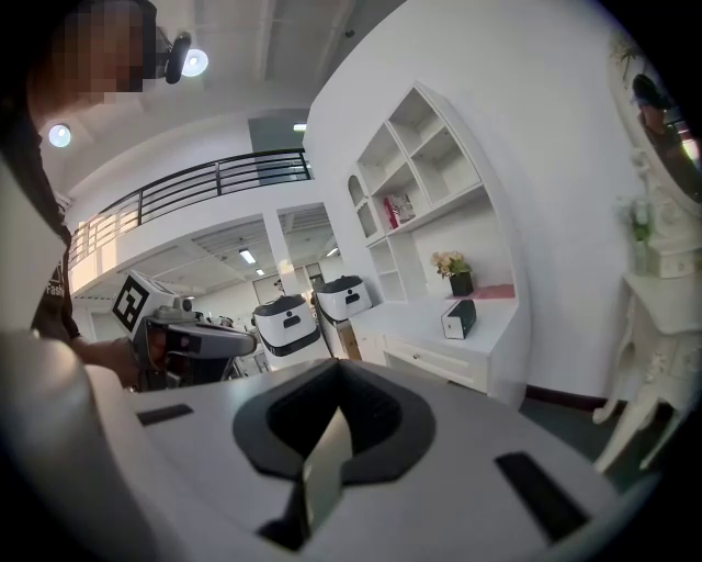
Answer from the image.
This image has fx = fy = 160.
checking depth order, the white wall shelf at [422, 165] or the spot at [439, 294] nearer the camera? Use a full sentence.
When the white wall shelf at [422, 165] and the spot at [439, 294] are compared by distance to the camera, the closer is the white wall shelf at [422, 165].
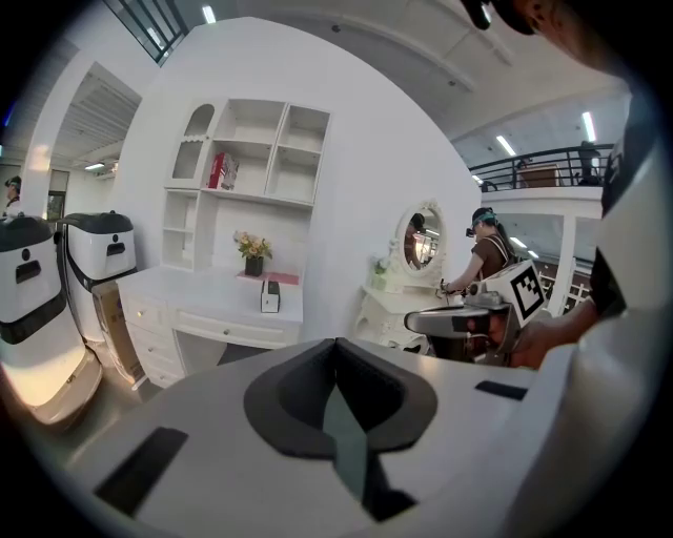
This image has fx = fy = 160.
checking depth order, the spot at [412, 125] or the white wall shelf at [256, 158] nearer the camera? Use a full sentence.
When the spot at [412, 125] and the white wall shelf at [256, 158] are compared by distance to the camera, the closer is the white wall shelf at [256, 158].
